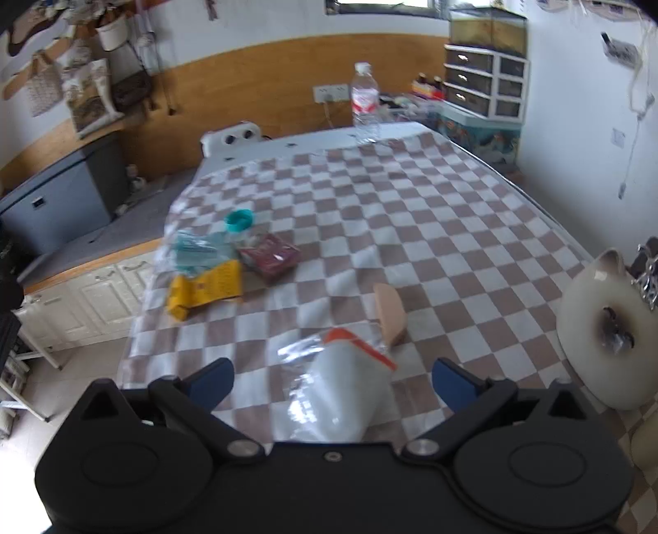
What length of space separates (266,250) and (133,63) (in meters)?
1.36

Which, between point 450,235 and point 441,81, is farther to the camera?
point 441,81

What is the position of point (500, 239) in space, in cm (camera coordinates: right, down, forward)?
(24.8, -6.9, 41.2)

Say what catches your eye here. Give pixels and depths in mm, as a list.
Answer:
- orange strip (364, 346): 258 mm
- red label (365, 104): 601 mm

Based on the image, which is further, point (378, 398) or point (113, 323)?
point (113, 323)

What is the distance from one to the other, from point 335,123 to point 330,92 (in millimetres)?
162

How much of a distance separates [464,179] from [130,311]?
54.57 inches

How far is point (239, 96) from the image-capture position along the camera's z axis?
3.856 ft

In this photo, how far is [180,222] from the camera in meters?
0.53

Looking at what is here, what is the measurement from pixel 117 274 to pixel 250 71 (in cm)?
105.8

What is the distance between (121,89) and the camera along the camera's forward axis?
0.90 m

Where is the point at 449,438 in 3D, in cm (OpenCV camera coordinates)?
(2.6, 3.5, 6.0)

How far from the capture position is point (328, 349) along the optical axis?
0.813 ft

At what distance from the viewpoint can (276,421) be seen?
0.25 meters

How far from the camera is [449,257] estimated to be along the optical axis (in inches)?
15.48

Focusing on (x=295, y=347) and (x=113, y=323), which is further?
(x=113, y=323)

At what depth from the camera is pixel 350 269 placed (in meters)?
0.39

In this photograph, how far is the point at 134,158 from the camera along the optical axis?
120.2cm
